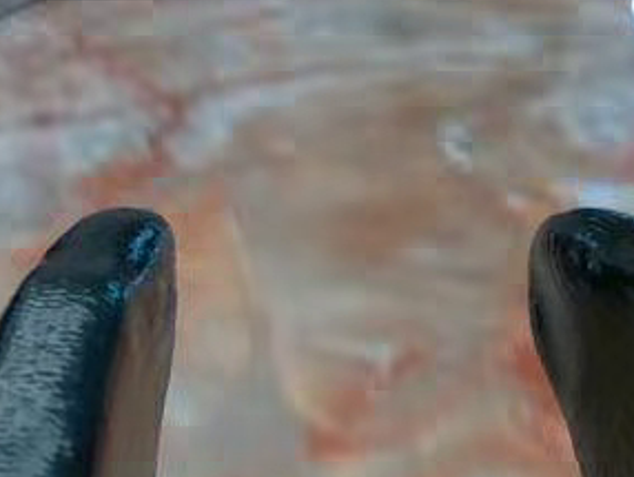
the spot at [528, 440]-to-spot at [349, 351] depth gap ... 1.8 inches
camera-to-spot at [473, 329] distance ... 13.2 inches
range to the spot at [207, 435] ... 11.5 inches
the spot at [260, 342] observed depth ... 13.2 inches
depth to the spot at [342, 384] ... 12.3 inches
